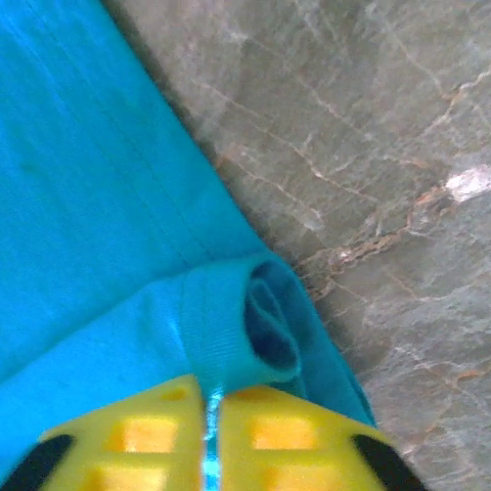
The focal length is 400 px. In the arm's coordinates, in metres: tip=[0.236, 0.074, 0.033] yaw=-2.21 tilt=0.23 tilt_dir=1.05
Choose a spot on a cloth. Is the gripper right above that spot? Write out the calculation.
Cloth: at (72, 263)
Going straight down, the gripper lands at: (228, 339)
Gap right in the image ≈ -0.042 m
Gap up in the image ≈ 0.020 m
Image right, in the arm's axes = (cos(yaw), sin(yaw)) = (cos(-2.21), sin(-2.21)) = (-0.597, -0.803)
Image up, in the arm's axes = (-sin(yaw), cos(yaw)) = (0.803, -0.597)
Move = gap right × image right + gap up × image up = -0.042 × (-0.597, -0.803) + 0.020 × (0.803, -0.597) = (0.041, 0.022) m
Target = tip + move = (0.236, 0.074) + (0.041, 0.022) = (0.277, 0.096) m
Distance to move = √(0.041² + 0.022²) = 0.047 m
Lined up (within 0.02 m)? 0.047 ≥ 0.02, so no
